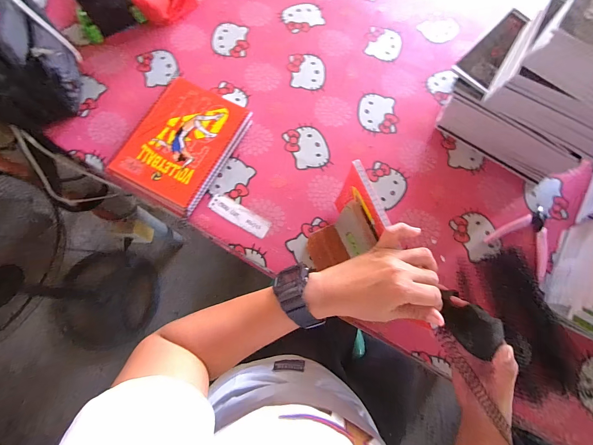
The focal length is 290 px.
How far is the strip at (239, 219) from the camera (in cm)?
47.8
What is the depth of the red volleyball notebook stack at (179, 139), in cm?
49.3
